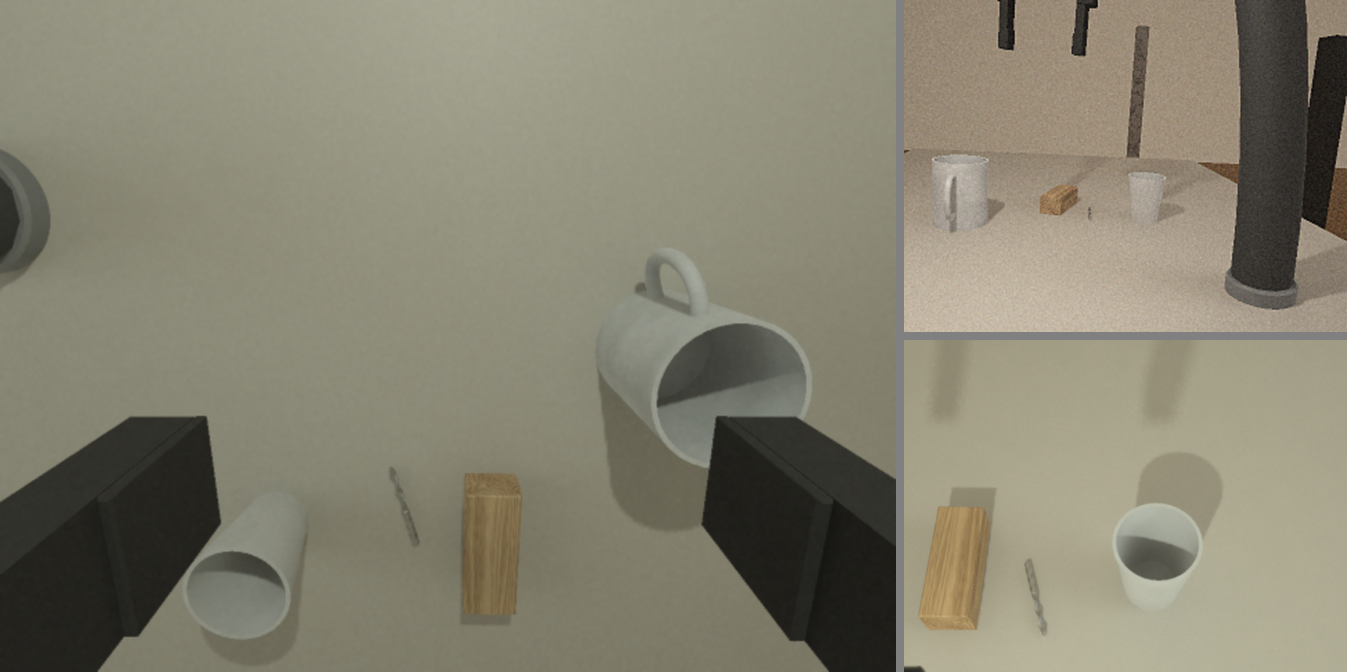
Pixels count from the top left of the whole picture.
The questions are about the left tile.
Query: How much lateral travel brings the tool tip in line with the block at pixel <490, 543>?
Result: 2.6 cm right
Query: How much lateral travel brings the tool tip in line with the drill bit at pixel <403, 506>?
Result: 4.2 cm left
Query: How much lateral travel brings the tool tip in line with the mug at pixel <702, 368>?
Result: 18.7 cm right
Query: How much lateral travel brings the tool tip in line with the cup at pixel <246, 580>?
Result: 15.7 cm left
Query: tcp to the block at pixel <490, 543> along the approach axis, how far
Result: 24.9 cm
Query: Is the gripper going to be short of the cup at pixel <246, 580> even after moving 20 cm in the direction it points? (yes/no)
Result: Yes
